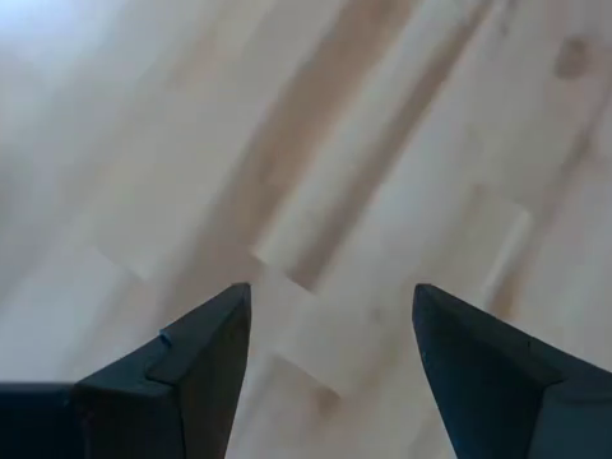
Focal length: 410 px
depth reading for the spot at (x=254, y=156) (m): 0.267
the spot at (x=353, y=328) distance from lens (m): 0.244
the spot at (x=78, y=123) depth (from camera) (m): 0.272
sensor-to-spot at (x=307, y=268) distance (m): 0.252
the spot at (x=152, y=355) distance from viewpoint (m): 0.066
the spot at (x=587, y=134) distance from viewpoint (m): 0.269
depth reading for the spot at (x=398, y=380) (m): 0.238
measured distance the spot at (x=78, y=123) to the spot at (x=307, y=268) (m): 0.181
